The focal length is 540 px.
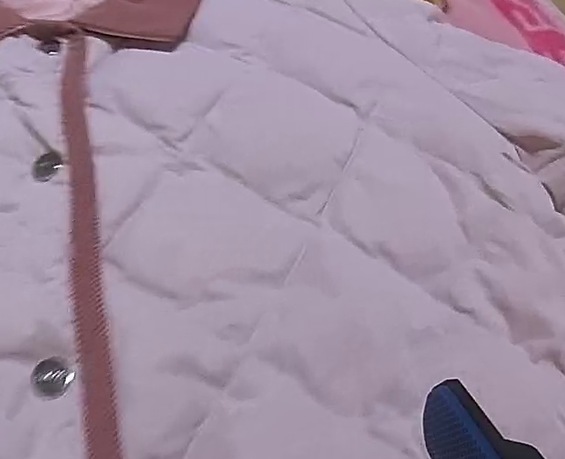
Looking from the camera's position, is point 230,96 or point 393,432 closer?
point 393,432

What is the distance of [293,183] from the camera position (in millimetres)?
245

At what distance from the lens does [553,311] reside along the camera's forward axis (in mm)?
231

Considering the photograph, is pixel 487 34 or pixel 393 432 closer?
pixel 393 432

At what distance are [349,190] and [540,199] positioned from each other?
10.7 centimetres

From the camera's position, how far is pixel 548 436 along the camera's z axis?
19.7 centimetres

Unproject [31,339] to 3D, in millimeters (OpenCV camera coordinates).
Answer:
(-90, 40, 177)

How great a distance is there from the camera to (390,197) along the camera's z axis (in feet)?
0.820

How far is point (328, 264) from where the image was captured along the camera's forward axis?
223 millimetres

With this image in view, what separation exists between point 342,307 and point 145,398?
8.4 centimetres

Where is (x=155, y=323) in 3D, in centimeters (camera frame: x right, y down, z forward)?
(-4.6, 3.5, 19.2)

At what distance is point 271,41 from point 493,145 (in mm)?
139

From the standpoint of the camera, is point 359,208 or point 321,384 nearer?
point 321,384

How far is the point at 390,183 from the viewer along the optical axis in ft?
0.837

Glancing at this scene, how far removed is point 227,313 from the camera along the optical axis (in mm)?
201

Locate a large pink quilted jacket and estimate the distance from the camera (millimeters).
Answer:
(246, 243), 222 millimeters

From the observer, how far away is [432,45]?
32.5 cm
